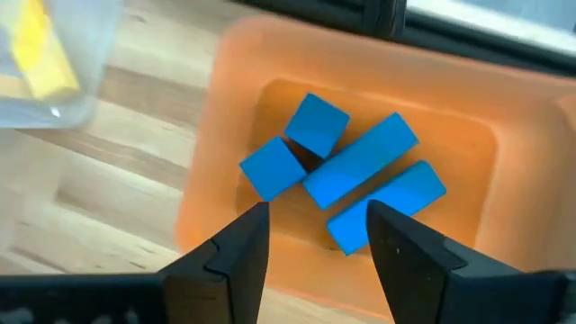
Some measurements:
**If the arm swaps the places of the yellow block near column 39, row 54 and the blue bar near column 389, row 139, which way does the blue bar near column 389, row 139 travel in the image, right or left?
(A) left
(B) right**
(A)

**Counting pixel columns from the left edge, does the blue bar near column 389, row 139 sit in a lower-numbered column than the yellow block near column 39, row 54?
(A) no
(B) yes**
(A)

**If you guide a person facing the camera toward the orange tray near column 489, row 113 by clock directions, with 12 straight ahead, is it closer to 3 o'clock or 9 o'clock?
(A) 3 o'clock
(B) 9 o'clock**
(B)

